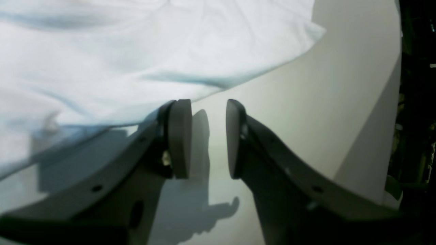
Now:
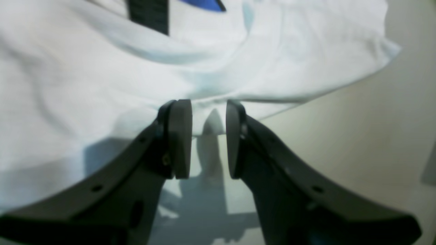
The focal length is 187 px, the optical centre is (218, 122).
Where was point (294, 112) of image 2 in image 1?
hidden
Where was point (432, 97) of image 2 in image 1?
[339, 114]
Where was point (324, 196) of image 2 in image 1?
on the gripper
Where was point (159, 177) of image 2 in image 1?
on the gripper
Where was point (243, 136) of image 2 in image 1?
on the gripper
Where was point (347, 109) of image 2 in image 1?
hidden
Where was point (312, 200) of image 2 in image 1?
on the gripper
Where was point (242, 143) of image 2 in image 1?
on the gripper
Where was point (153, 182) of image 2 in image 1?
on the gripper
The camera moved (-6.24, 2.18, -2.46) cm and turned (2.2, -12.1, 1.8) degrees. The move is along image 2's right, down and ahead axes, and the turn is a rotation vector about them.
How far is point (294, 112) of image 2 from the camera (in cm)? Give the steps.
In image 1: hidden, so can't triangulate
Depth by eye ≈ 15.6 cm
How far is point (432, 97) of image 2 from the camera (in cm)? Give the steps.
In image 1: (339, 114)
Lens distortion: too large to triangulate
Depth by eye ≈ 21.9 cm
